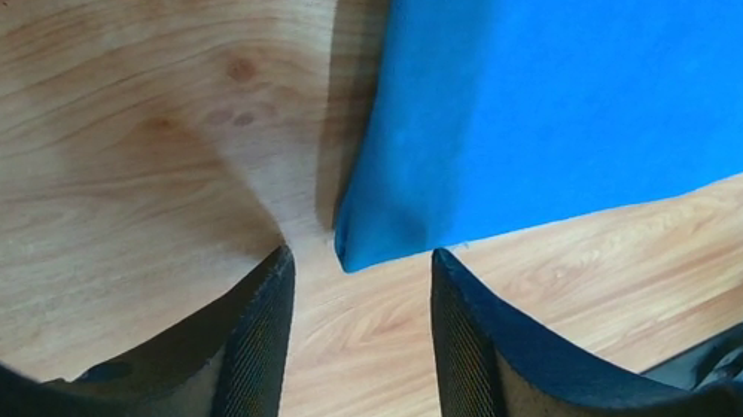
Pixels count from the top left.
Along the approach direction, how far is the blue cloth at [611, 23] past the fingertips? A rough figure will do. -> 4 cm
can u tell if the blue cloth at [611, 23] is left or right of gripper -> right
